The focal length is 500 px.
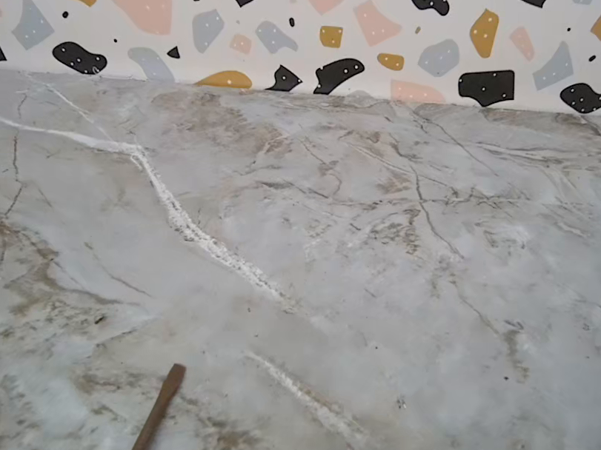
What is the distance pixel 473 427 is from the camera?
212 millimetres

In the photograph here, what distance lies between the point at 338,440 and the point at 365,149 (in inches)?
8.96

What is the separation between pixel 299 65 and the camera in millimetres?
486

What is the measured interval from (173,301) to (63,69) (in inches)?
13.57

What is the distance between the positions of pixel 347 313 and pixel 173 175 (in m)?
0.16

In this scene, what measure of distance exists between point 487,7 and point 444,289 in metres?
0.29

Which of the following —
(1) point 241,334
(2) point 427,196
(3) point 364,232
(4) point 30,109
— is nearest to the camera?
(1) point 241,334

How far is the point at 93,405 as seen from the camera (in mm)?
226

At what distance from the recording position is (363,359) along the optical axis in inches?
9.47

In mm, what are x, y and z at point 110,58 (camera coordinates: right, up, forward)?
(-179, 150, 505)

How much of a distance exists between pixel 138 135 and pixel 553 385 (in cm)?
32.6

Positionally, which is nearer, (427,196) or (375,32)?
(427,196)

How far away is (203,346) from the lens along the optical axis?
0.813 feet

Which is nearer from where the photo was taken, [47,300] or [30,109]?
[47,300]

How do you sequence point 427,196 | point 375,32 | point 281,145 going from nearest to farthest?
1. point 427,196
2. point 281,145
3. point 375,32

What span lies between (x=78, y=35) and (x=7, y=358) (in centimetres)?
34.3

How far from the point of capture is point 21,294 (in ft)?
0.90

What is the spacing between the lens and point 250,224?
31.7 centimetres

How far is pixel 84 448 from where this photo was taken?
0.21 meters

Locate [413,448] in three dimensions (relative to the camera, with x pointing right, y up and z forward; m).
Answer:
(0.048, -0.087, 0.206)

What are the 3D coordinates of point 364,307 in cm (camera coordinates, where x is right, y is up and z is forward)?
(3.5, -4.1, 26.4)

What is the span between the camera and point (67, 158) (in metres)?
0.37
